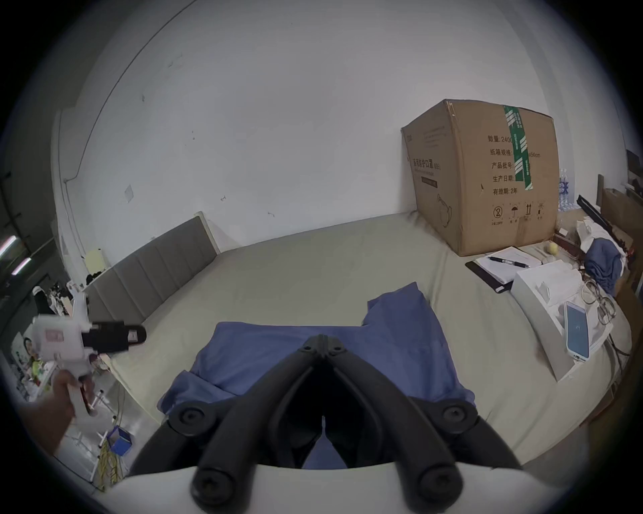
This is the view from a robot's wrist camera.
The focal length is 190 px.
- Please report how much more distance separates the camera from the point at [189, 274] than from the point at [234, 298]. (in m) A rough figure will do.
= 0.42
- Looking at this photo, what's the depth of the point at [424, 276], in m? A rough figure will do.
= 0.51
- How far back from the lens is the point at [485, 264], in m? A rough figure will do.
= 0.43
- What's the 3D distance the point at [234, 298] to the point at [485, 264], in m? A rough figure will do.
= 0.88
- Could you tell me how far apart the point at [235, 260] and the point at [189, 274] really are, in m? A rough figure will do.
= 0.39
